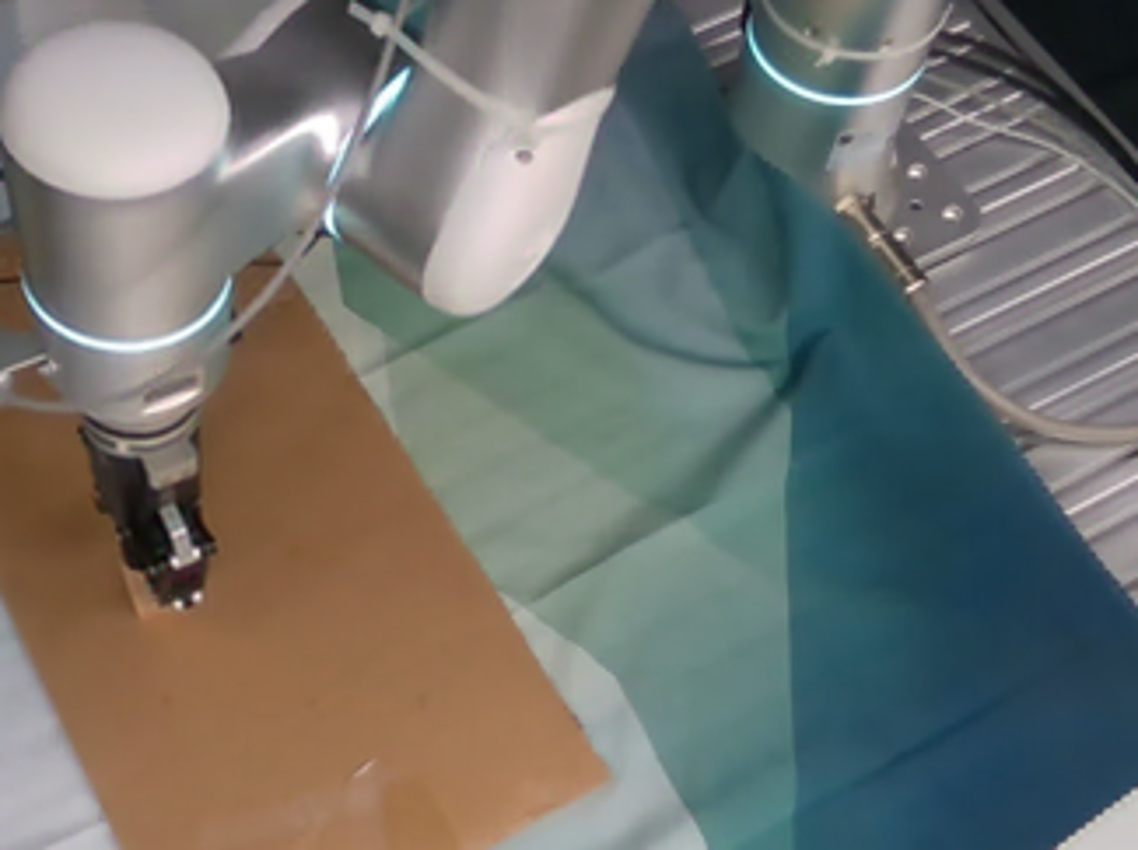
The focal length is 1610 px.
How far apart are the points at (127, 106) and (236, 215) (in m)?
0.09
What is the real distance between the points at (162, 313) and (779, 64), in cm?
53.7
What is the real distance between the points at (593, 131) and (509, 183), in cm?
5.1
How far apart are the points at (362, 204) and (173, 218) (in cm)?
9.0
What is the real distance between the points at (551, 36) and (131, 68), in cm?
17.1
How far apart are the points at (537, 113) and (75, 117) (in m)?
0.19
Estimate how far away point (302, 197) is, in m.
0.73
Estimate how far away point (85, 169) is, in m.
0.65
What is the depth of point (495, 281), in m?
0.73
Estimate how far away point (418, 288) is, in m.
0.74
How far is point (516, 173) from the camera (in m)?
0.70
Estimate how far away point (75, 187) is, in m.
0.66
